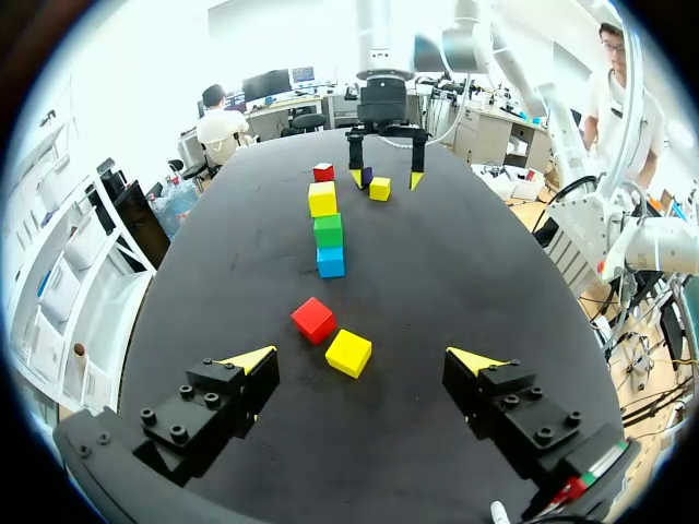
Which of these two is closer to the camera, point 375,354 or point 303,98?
point 375,354

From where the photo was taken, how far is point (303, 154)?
573 millimetres

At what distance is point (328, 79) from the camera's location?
6.743ft

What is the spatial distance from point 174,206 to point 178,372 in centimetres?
201.1

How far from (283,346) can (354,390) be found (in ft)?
0.287

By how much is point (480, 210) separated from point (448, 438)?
1.206 ft

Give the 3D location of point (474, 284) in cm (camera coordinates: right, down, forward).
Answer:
(14.5, 2.2, 26.7)

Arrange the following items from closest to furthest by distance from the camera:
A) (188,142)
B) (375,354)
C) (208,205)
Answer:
(375,354) → (208,205) → (188,142)

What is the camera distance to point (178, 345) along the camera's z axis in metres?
0.216

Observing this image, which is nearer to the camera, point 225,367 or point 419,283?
point 225,367

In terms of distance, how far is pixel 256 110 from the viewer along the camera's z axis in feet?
6.098

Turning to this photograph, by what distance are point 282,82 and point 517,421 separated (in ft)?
10.203

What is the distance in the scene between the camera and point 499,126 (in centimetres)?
148.3

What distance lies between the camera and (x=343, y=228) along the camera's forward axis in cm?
34.5

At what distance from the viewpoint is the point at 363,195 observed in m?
0.405

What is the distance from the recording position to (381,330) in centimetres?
23.5

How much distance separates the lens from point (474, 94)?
61.36 inches

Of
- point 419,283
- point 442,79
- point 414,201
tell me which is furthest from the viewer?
point 442,79

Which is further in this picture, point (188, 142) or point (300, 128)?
point (188, 142)

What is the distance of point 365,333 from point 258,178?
0.459 metres

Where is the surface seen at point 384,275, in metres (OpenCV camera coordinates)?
(0.031, 0.011, 0.283)

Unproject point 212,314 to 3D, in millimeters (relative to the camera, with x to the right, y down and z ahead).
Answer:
(-191, 62, 248)

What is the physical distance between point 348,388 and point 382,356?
46mm
